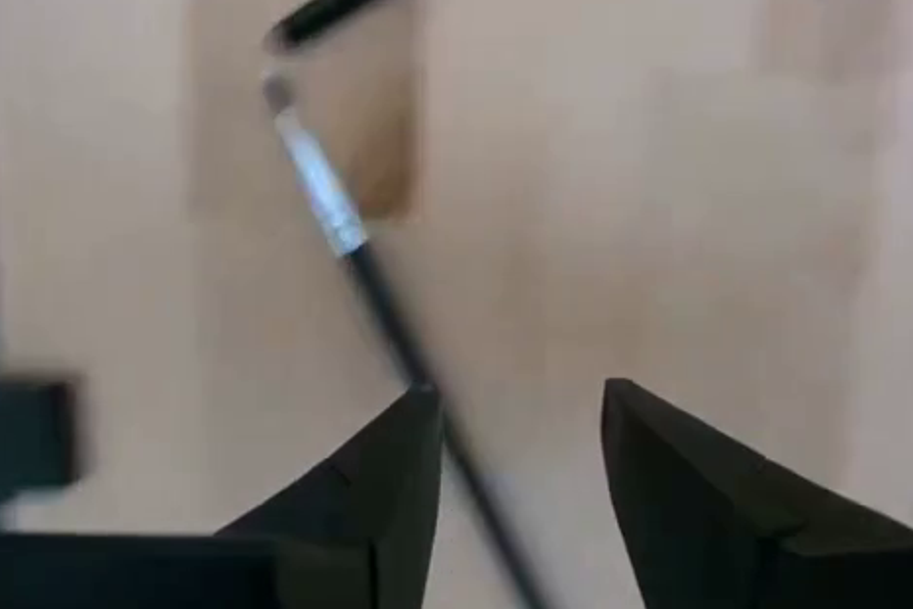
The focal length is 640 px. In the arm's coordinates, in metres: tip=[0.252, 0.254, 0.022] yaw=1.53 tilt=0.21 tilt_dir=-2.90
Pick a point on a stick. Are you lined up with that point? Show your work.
Stick: at (384, 324)
Spot straight below the gripper: (511, 362)
Offset right in the picture: about -0.026 m
Offset up in the picture: about 0.009 m
Picture right, in the arm's axes = (cos(yaw), sin(yaw)) = (cos(1.53), sin(1.53)) = (0.041, 0.999)
Picture up, in the arm's axes = (-sin(yaw), cos(yaw)) = (-0.999, 0.041)
Move = offset right * picture right + offset up * picture up = -0.026 * (0.041, 0.999) + 0.009 * (-0.999, 0.041) = (-0.010, -0.026) m
New position = tip + move = (0.252, 0.254) + (-0.010, -0.026) = (0.242, 0.228) m
Length of the move = sqrt((-0.010)^2 + (-0.026)^2) = 0.028 m
Lined up (within 0.02 m)? 0.028 >= 0.02, so no
